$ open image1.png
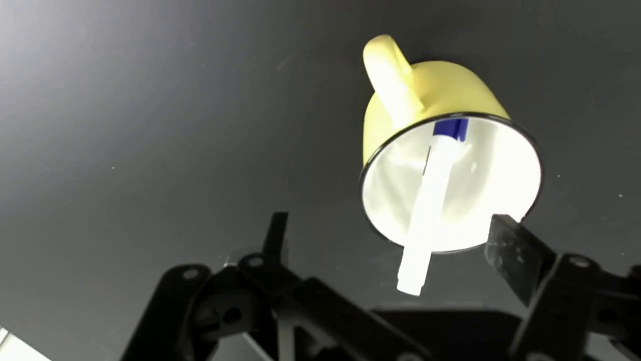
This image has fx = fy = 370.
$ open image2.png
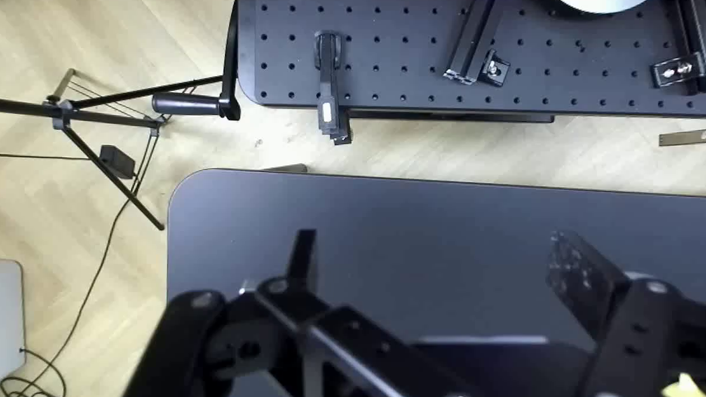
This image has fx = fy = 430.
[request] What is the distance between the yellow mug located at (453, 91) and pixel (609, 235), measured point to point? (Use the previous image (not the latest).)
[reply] Estimated: 24.5 centimetres.
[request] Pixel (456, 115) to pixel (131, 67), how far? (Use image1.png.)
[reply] Just about 22.4 centimetres.
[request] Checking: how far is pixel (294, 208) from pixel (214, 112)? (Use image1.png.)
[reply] Looks like 11.2 centimetres.
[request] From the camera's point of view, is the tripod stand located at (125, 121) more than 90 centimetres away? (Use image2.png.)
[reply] Yes
